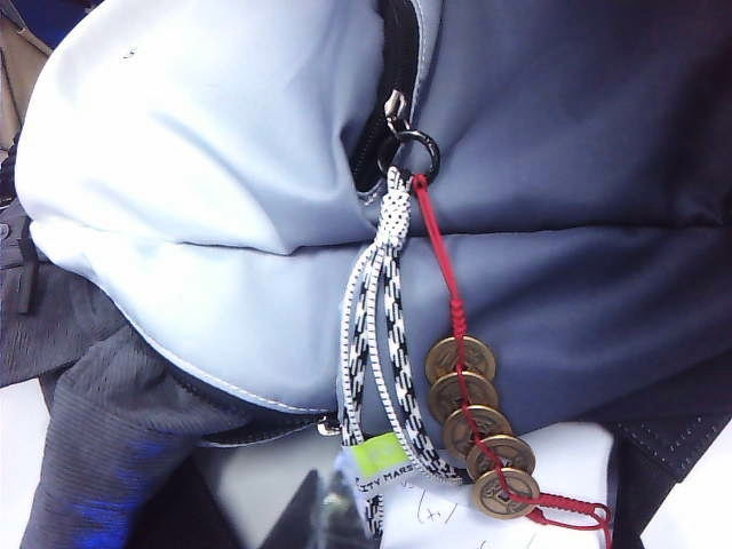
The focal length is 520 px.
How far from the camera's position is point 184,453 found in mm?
220

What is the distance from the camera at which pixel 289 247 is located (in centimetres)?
20.7

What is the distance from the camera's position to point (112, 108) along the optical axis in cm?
25.5

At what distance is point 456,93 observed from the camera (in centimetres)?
20.3

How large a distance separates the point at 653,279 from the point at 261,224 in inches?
5.67

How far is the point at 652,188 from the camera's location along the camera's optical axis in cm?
17.1

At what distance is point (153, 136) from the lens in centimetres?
23.6

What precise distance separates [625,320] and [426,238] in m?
0.071

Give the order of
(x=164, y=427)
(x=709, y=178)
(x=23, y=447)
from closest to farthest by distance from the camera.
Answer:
(x=709, y=178) < (x=164, y=427) < (x=23, y=447)

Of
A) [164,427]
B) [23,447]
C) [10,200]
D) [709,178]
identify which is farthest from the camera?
[10,200]

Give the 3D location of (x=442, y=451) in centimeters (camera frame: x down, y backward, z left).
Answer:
(6.6, -19.4, -2.6)

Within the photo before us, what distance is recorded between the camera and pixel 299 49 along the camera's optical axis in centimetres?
20.8

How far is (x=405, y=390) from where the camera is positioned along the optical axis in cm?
17.8

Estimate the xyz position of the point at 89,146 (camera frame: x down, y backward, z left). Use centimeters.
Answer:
(-6.1, -25.4, 13.7)

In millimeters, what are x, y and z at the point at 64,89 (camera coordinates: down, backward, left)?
(-97, -276, 163)

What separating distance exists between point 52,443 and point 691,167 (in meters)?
0.252

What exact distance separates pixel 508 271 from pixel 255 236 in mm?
102

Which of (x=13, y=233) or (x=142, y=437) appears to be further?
(x=13, y=233)

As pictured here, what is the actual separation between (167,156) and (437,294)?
139 mm

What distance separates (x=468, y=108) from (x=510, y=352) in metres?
0.093

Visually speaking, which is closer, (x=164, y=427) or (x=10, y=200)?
(x=164, y=427)

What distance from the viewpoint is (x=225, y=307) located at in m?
0.210
